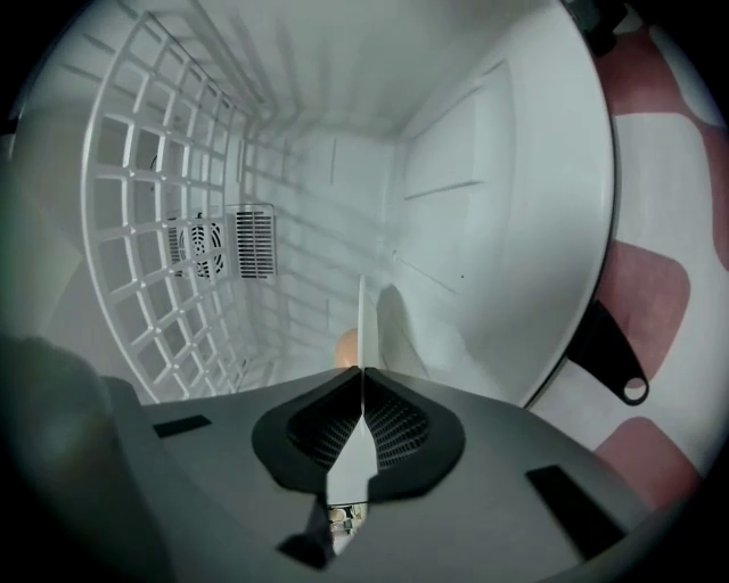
Prompt: What is the distance between the camera and the surface at (370,287)?
Response: approximately 24.0cm

Prompt: Which would the camera see as farther away: the surface at (484,231) or the surface at (440,378)?
Response: the surface at (440,378)

Prompt: How much distance separates the camera from the surface at (517,311)?
Response: approximately 6.1cm

Prompt: Depth of the surface at (471,193) from the viewer?
Response: approximately 8.4cm

Prompt: Where along the depth axis is the surface at (493,289), counting from the camera?
Response: approximately 7.3cm

Prompt: Compute the norm of the vector from the surface at (370,287) to the surface at (283,254).
Response: approximately 12.5cm

Prompt: please estimate depth for the surface at (283,254)
Response: approximately 20.7cm

